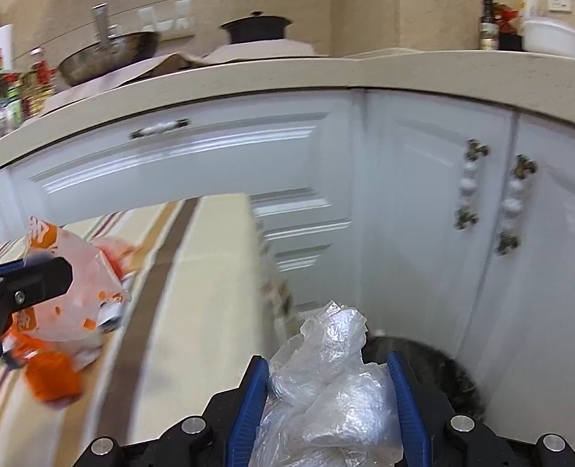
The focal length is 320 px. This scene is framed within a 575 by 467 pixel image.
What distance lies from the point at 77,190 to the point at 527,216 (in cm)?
78.3

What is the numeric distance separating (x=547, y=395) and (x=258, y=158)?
0.640 metres

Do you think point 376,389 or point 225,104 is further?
point 225,104

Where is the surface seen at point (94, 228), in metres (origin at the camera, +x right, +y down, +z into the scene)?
(-0.317, -0.020, 0.459)

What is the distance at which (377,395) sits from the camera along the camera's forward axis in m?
0.088

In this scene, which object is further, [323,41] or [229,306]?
[323,41]

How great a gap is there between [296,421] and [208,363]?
0.127m

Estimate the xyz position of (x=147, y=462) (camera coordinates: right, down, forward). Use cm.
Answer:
(-3.7, 5.4, 5.9)

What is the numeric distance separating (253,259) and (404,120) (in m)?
0.377

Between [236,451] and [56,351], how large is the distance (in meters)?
0.193

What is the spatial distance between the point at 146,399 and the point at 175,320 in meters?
0.078

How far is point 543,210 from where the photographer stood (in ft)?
0.851

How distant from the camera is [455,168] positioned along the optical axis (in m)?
0.398

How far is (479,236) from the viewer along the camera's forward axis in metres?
0.368

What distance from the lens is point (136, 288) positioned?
11.34 inches

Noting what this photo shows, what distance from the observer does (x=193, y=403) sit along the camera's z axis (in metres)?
0.168

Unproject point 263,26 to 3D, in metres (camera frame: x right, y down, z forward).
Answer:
(-0.081, -0.568, 0.742)

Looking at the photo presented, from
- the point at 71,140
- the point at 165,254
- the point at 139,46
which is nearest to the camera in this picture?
the point at 165,254

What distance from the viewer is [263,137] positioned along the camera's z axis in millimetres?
639

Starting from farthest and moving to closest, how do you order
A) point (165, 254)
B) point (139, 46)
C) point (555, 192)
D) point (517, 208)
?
point (139, 46), point (165, 254), point (517, 208), point (555, 192)

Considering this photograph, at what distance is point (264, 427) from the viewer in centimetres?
9.2

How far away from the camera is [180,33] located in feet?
3.022

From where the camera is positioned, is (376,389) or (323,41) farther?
(323,41)
